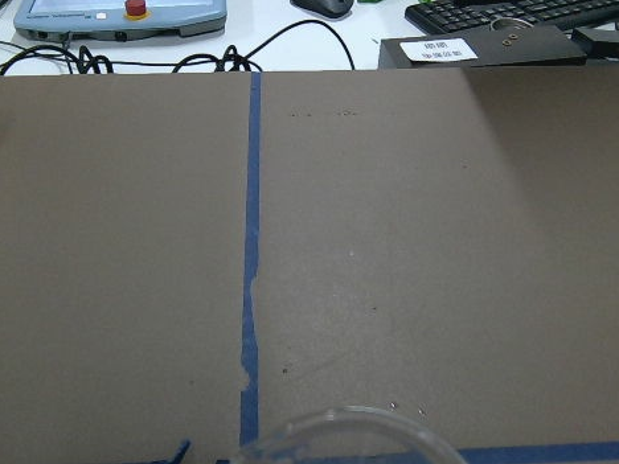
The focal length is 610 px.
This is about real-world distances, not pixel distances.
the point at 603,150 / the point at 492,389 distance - 272 millimetres
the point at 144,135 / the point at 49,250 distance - 143 millimetres
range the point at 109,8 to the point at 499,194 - 642 millimetres
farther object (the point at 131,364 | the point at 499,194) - The point at 499,194
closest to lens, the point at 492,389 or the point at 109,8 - The point at 492,389
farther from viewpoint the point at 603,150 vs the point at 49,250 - The point at 603,150
